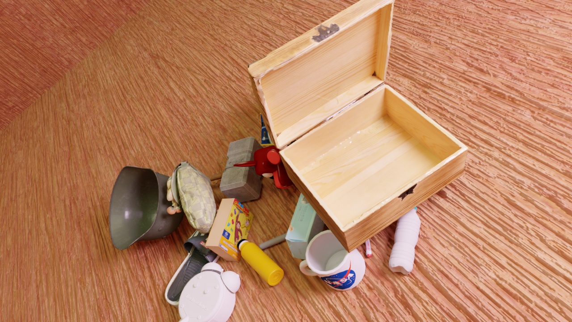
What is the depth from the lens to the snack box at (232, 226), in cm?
100.3
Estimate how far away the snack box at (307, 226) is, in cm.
89.7
